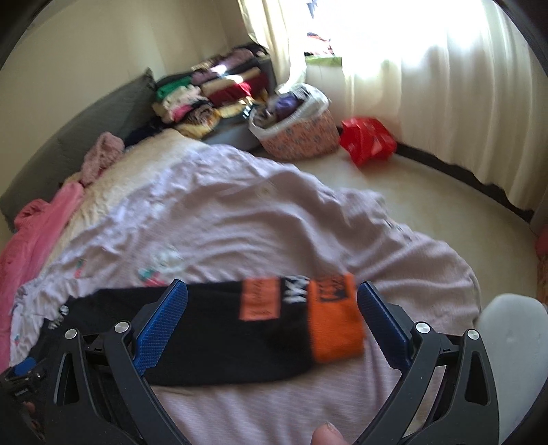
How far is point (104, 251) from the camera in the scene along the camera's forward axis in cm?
33.9

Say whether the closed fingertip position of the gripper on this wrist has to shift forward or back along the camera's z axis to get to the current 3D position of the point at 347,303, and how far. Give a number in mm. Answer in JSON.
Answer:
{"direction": "forward", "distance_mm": 46}

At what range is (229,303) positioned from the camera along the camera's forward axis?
0.221m

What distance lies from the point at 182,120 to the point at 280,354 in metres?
1.623

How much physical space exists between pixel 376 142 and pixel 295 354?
1.252 m

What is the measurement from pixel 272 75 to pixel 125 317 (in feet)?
5.900

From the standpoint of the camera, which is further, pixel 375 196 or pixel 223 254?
pixel 223 254

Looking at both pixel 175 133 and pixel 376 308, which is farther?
pixel 175 133

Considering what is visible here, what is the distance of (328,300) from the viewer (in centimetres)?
18.4

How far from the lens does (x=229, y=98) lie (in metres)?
1.387

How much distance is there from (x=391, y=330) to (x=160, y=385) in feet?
0.730

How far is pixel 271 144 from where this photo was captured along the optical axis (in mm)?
1330

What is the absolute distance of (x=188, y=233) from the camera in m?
0.328

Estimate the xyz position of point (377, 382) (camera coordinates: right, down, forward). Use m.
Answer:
(0.090, 0.135, 0.125)

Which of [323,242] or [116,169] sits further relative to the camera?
[116,169]

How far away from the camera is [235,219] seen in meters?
0.319

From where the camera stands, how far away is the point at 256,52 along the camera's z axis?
54.33 inches

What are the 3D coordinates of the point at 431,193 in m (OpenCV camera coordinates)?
(0.869, -0.168, 0.897)

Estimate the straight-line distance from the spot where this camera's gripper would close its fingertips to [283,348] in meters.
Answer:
0.090

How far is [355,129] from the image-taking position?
1.085 metres

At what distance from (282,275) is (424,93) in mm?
1214

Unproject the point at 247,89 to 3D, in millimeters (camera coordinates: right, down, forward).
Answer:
(-194, -1057, 1395)

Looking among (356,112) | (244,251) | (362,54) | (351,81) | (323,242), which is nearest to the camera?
(323,242)

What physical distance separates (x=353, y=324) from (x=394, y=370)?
2.43 inches

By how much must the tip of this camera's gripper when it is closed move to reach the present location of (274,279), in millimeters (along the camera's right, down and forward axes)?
(1, 25, 101)

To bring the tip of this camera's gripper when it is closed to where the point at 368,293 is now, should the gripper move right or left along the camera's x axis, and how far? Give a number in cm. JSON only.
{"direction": "right", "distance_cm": 4.7}

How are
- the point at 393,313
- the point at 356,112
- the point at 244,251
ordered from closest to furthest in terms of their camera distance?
the point at 393,313, the point at 244,251, the point at 356,112
